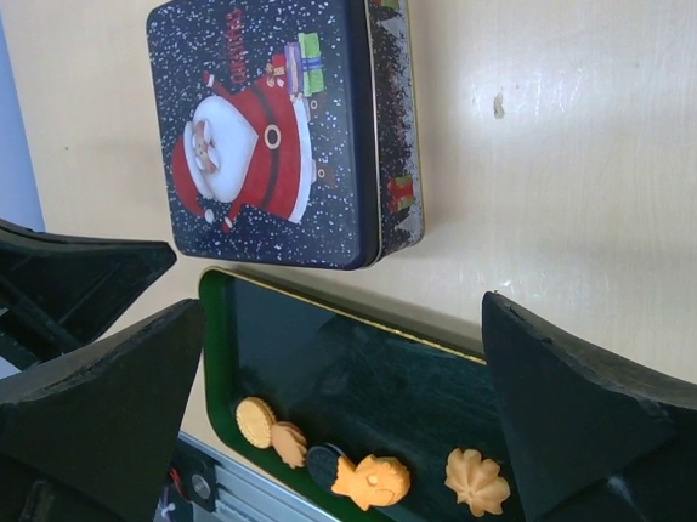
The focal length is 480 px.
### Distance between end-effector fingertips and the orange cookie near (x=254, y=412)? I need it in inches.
12 inches.

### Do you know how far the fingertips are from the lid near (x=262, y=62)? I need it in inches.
7 inches.

